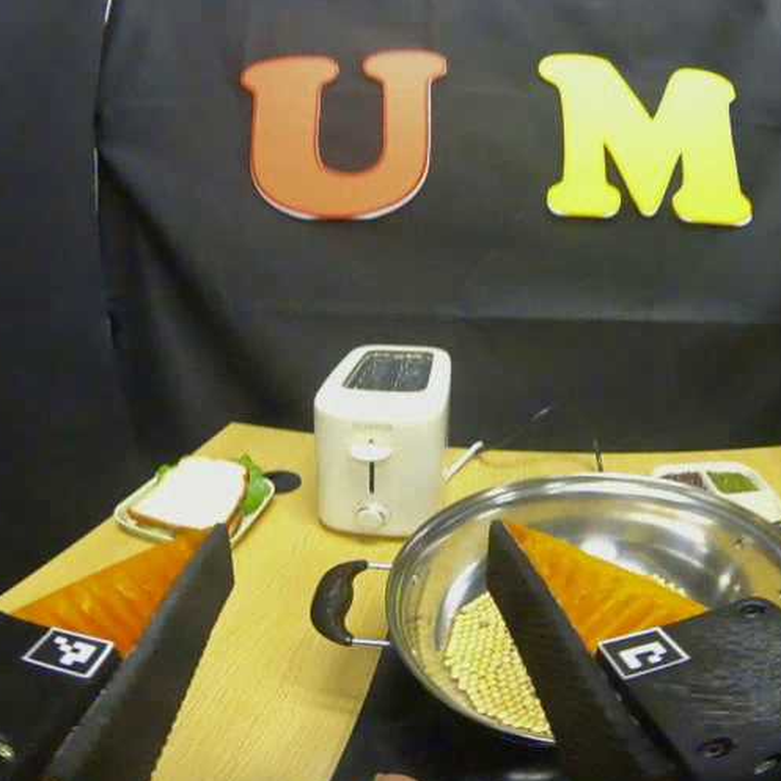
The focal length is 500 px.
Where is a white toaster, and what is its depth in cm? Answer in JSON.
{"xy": [381, 399], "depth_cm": 42.6}
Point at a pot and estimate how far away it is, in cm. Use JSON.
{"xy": [681, 536], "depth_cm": 29.0}
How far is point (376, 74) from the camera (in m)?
0.668
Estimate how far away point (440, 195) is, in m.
0.687
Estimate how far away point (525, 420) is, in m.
0.706
